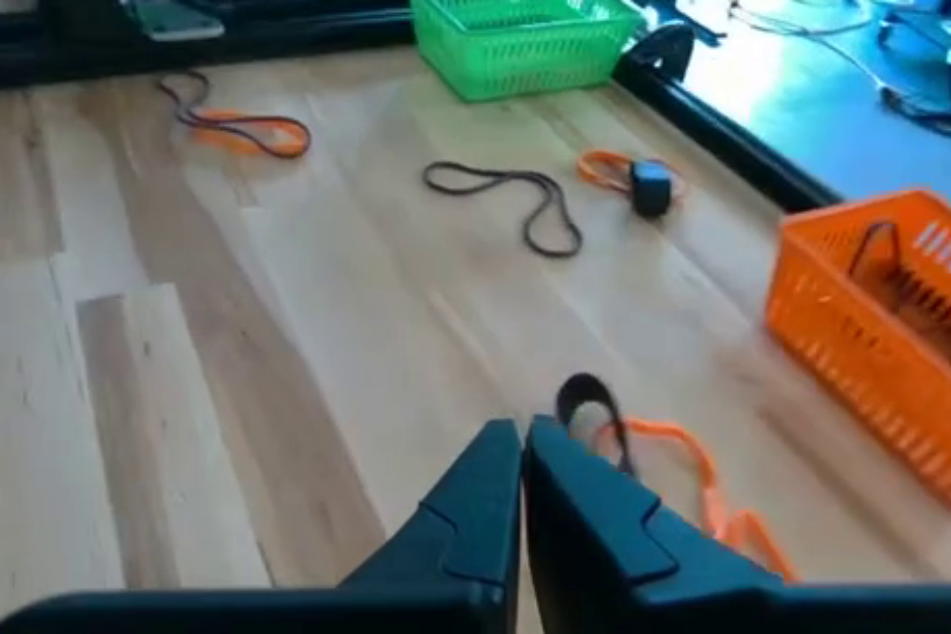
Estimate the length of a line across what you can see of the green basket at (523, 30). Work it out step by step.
Physical size ≈ 16.3 cm
Edges: (417, 37), (637, 27)
Apparent size = sqrt((637 - 417)^2 + (37 - 27)^2) = 220 px
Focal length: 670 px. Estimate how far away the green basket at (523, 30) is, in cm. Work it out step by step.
Distance from the camera = focal length * physical size / apparent size = 670 * 16.3 / 220 = 49.6 cm
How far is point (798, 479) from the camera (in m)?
0.29
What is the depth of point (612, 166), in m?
0.44
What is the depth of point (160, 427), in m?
0.27
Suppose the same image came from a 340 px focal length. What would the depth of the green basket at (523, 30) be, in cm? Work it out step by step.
Distance from the camera = focal length * physical size / apparent size = 340 * 16.3 / 220 = 25.2 cm
